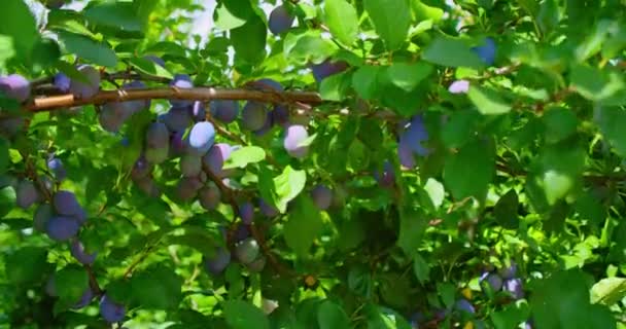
Distance from camera: which is greater, the thick brown branch at pixel (172,94) or the green leaf at pixel (451,53)? The thick brown branch
Can you tell if the unripe plum at pixel (327,69) is more than 400 centimeters away from the camera? No
need distance the thick brown branch at pixel (172,94) to the unripe plum at pixel (327,69) 21 centimeters
How far away from the viewer does the spot at pixel (58,35) sit? 163 centimeters
How far would I have to move to get from the green leaf at pixel (451,53) to the spot at pixel (314,44) in a straight line? 23 centimeters
Can you tell how far the spot at pixel (462,124) is from the camera? 157 centimeters
Quick sanity check: the spot at pixel (314,44) more than 230 centimeters out from the camera? No
Tell me how far into the scene the spot at pixel (558,126) sits, measured from the camera. 155 centimeters
